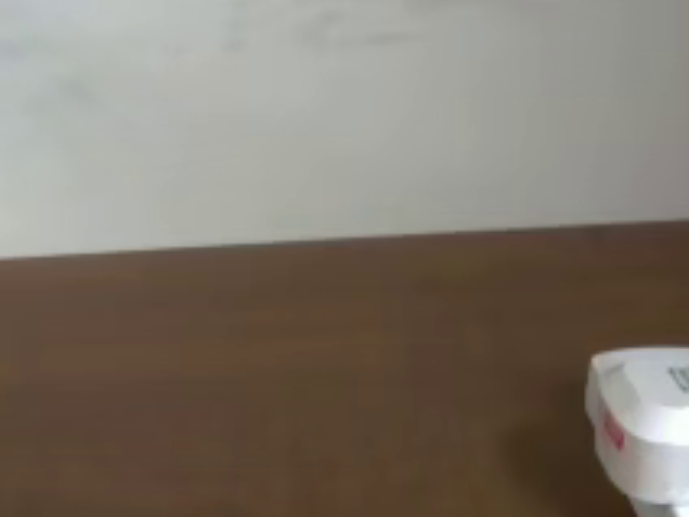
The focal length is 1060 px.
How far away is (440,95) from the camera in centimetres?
61.3

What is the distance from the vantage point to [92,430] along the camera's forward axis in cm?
44.9

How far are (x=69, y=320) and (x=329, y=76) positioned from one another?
0.195 meters

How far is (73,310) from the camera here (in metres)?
0.555

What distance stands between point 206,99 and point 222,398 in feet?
0.650

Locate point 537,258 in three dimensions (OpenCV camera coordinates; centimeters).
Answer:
(10.1, 0.2, 60.8)

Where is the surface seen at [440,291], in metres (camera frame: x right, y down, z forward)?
(0.047, 0.018, 0.574)

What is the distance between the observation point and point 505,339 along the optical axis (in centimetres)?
52.4

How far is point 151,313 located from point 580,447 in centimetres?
23.1

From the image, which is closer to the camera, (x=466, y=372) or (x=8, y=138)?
(x=466, y=372)

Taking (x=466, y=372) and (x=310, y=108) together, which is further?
(x=310, y=108)

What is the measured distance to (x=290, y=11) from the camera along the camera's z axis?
0.585 meters

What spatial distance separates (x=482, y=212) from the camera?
0.644 meters

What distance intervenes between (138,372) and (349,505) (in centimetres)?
14.2

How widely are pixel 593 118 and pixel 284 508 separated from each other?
32.4cm

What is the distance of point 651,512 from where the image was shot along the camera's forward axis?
14.70 inches

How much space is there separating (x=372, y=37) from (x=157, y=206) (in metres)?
0.152

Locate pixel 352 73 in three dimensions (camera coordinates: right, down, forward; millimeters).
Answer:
(1, -100, 602)

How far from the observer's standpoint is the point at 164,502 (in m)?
0.401

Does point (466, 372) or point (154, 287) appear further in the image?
point (154, 287)

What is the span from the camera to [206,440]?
441 millimetres
